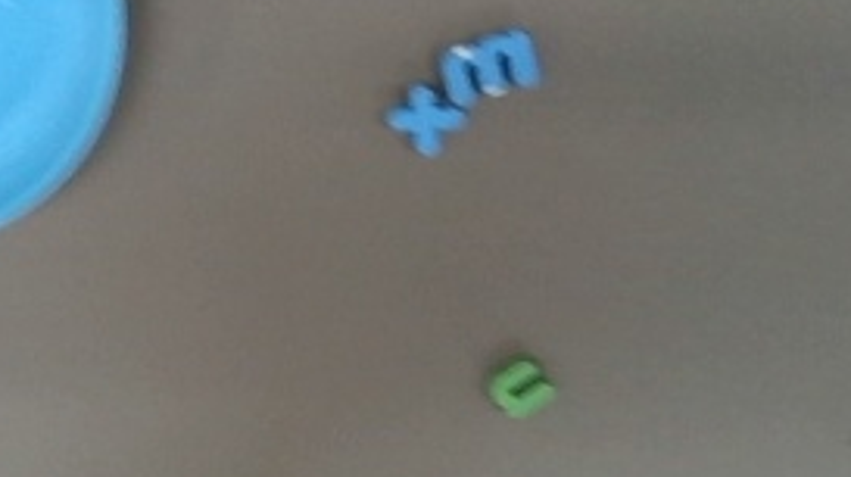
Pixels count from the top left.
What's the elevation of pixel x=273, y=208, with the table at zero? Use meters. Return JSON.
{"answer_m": 0.000}

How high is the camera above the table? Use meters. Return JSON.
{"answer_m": 0.479}

